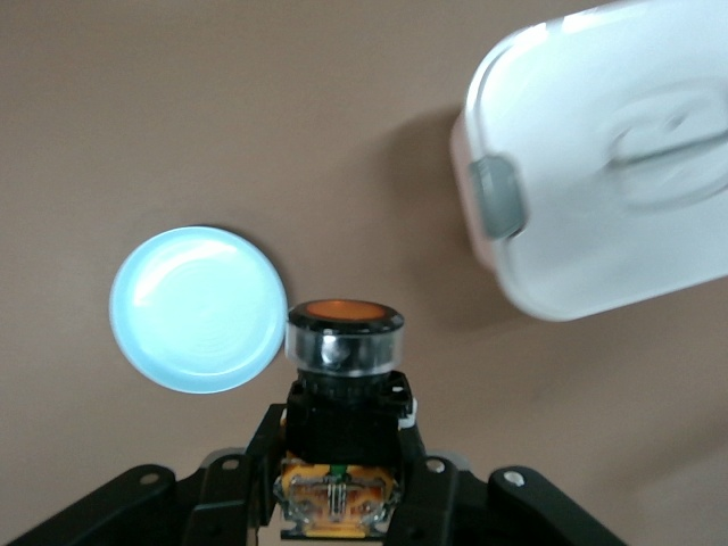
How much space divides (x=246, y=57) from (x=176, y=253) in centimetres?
21.9

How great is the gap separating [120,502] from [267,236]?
40.5 cm

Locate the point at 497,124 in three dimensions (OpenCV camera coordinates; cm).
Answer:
(10.1, -11.9, 34.1)

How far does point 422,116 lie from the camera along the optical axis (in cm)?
48.3

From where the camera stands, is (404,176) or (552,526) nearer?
(552,526)

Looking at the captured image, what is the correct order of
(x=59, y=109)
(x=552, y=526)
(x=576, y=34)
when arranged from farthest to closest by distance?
(x=59, y=109), (x=576, y=34), (x=552, y=526)

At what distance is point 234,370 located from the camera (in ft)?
1.64

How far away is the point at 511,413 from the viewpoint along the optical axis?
0.55 meters

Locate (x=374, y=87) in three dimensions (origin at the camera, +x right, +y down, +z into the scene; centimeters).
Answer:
(0.8, -20.6, 47.4)

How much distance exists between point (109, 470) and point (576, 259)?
553 mm

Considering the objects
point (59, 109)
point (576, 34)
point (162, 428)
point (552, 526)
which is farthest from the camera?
point (162, 428)

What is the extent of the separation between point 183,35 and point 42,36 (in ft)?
0.45

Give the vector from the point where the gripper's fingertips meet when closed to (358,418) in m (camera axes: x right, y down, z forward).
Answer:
(0.008, -0.022, -0.037)

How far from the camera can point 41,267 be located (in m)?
0.47

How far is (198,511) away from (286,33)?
0.48 m

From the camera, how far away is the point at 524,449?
0.56 meters

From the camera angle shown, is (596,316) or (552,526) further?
(596,316)

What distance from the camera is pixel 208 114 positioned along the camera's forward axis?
0.46 metres

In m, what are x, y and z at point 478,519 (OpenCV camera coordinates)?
(0.027, 0.058, 0.105)

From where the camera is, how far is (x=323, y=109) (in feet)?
1.55

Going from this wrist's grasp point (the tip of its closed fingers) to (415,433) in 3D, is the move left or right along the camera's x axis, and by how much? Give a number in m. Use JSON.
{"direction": "right", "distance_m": 0.025}

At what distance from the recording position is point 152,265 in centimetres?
47.4

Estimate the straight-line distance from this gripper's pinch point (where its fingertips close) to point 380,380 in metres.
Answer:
0.05

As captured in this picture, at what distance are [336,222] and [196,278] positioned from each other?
16.5cm

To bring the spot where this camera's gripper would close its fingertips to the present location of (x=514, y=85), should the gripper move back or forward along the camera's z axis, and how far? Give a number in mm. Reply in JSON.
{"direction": "forward", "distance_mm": 173}

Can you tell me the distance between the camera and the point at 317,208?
488 millimetres

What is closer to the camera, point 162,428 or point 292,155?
point 292,155
